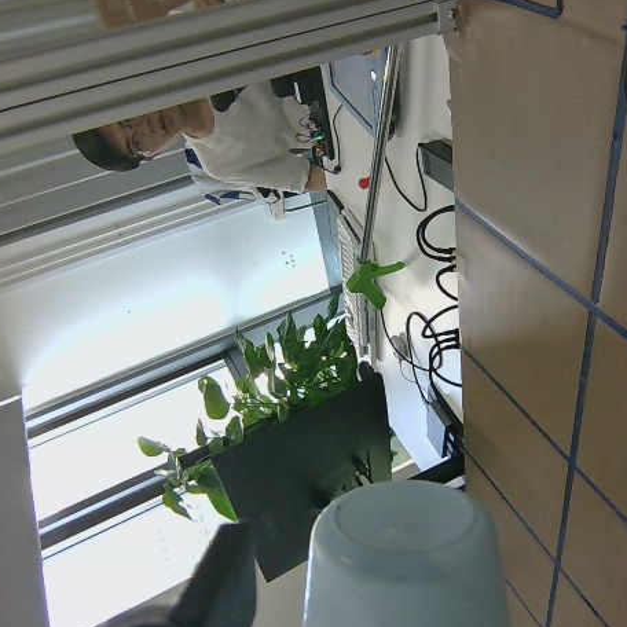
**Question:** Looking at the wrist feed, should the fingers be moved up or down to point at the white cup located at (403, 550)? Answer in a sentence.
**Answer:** As shown by the wrist cam, the gripper reaches the white cup located at (403, 550) in aim by moving down.

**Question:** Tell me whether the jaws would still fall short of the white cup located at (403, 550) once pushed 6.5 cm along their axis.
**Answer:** nope

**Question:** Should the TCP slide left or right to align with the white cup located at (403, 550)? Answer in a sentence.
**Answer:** Horizontally, the white cup located at (403, 550) is offset from the gripper to the left.

